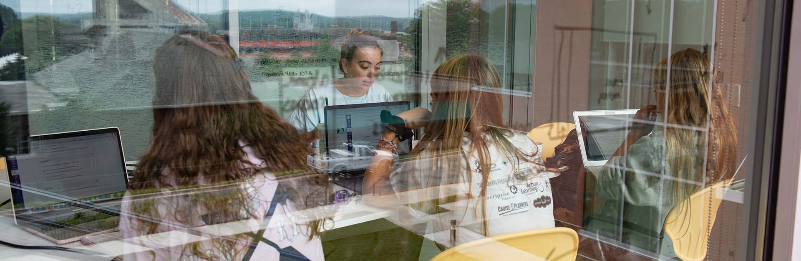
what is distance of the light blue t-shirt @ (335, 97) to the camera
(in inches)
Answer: 127.9 in.
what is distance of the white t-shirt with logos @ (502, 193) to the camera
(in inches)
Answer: 87.3 in.
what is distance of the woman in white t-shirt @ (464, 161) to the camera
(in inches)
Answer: 88.6 in.
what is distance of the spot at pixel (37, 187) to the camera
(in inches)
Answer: 79.6 in.
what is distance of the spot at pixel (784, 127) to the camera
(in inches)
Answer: 52.4 in.
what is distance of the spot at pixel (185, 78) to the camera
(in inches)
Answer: 80.4 in.
